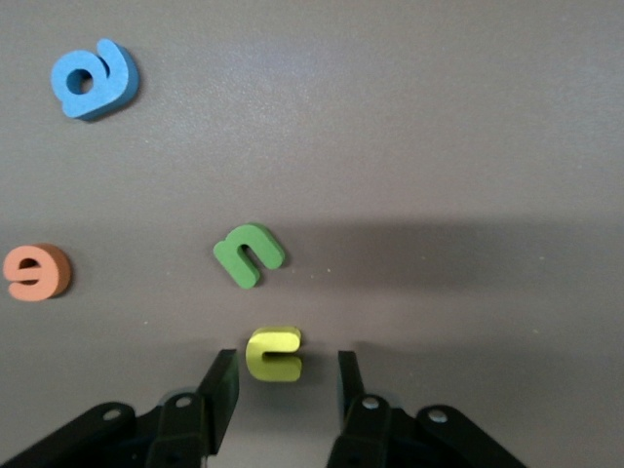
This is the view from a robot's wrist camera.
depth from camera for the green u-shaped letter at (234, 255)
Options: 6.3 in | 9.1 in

6.3 in

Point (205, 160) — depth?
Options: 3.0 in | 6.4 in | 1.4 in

6.4 in

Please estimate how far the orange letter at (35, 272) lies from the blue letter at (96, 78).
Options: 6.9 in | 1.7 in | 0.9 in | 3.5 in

3.5 in

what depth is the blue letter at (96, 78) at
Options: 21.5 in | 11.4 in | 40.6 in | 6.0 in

6.0 in

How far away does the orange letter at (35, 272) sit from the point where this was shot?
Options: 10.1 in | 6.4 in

6.4 in

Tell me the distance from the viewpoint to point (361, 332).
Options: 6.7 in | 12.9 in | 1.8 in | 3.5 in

6.7 in

